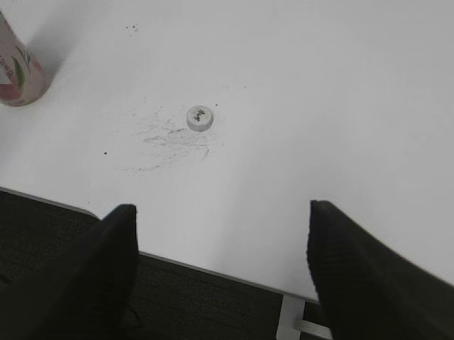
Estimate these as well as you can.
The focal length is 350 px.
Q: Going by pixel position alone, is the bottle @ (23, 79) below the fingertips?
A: no
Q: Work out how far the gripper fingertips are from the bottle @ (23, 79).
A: around 14.5 inches
